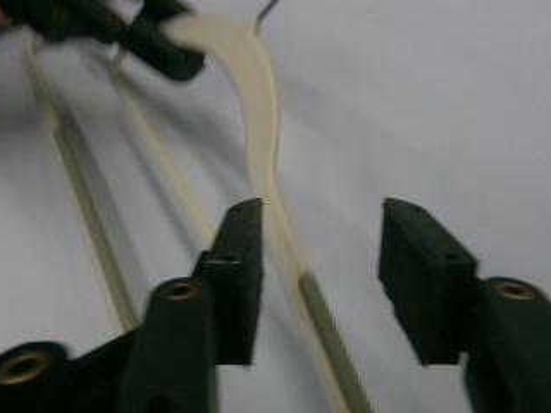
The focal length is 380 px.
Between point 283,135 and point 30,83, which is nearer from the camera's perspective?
point 283,135

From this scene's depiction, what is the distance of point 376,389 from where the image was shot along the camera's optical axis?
0.137 metres

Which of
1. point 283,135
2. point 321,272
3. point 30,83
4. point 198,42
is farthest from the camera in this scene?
point 30,83

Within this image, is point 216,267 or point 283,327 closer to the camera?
point 216,267

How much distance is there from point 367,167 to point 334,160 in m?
0.018

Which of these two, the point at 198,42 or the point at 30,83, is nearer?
the point at 198,42

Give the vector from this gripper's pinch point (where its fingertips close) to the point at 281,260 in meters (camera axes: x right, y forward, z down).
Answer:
(-0.011, 0.054, 0.017)

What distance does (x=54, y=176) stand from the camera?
0.217 m

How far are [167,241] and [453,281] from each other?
5.62 inches

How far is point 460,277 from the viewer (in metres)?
0.069

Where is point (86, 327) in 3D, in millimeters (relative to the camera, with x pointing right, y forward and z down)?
(-81, 163, 52)

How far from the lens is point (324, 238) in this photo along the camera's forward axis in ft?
0.573

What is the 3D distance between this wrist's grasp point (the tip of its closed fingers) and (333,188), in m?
0.082

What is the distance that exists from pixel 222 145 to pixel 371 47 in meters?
0.128

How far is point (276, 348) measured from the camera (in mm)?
149

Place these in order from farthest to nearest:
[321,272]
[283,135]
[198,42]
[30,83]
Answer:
[30,83] > [283,135] > [198,42] > [321,272]

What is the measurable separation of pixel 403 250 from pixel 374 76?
183 mm

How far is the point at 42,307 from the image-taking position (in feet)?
0.561

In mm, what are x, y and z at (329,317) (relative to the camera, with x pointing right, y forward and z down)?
(22, 153, 46)

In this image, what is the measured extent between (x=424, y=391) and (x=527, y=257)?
2.98 inches

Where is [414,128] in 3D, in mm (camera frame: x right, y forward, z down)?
(78, 208, -44)

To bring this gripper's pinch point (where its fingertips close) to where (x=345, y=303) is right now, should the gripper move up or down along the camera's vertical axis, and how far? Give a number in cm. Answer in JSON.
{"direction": "down", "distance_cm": 3.4}

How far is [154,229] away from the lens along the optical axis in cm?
18.9

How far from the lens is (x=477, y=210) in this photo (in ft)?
0.571

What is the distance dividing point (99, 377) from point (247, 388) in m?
0.091

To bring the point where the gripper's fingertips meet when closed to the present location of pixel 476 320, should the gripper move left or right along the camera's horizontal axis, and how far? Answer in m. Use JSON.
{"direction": "right", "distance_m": 0.023}

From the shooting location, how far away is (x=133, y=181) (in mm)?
208
